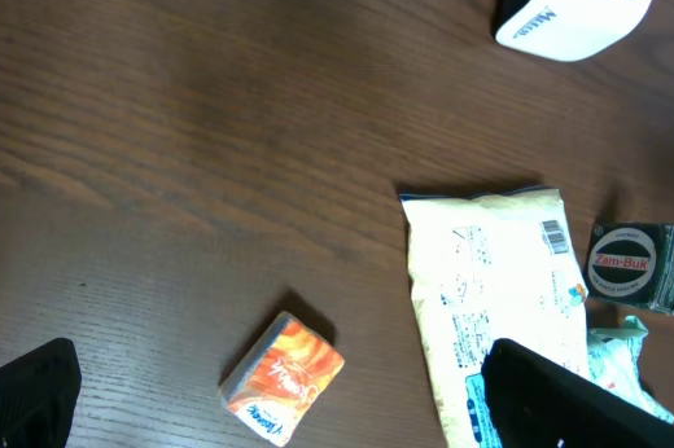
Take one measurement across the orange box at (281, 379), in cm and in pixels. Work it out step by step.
Actual span ≈ 7.3 cm
Endpoints: (245, 424), (317, 335)
Span in pixels = √((317 − 245)² + (424 − 335)²) = 114 px
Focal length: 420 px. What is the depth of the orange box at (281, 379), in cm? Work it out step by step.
Distance = focal length × actual span ÷ span in pixels = 420 × 7.3 ÷ 114 = 26.9 cm
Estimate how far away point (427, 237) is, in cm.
29.9
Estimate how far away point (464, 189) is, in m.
0.34
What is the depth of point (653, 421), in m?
0.06
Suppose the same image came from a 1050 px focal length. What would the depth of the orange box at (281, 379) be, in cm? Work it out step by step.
Distance = focal length × actual span ÷ span in pixels = 1050 × 7.3 ÷ 114 = 67.2 cm
